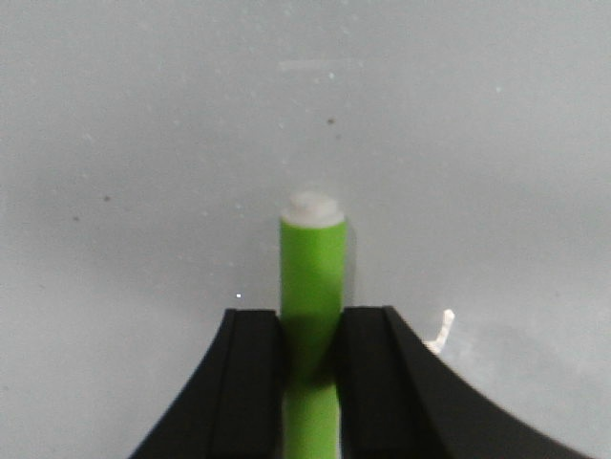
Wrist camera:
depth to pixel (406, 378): 0.09 metres
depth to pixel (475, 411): 0.08 metres
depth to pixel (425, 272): 0.12 metres
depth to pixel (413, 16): 0.11 metres
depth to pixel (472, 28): 0.11 metres
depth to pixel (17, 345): 0.14 metres
